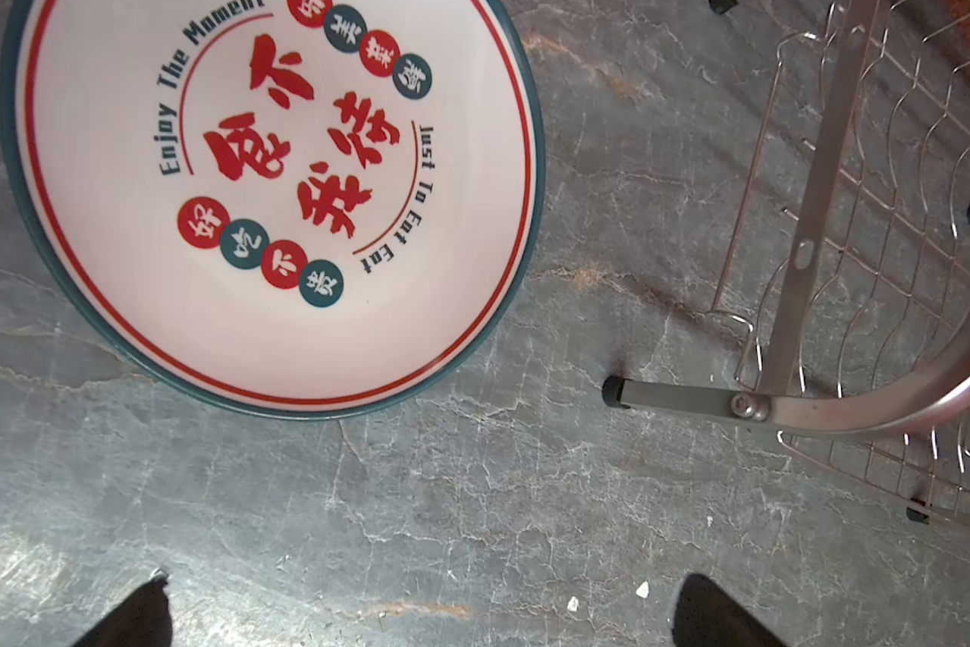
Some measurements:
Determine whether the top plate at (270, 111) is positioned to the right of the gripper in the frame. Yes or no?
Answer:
No.
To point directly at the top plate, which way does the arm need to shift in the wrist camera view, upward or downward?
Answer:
Up.
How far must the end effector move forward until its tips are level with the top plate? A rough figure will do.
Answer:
147 mm.
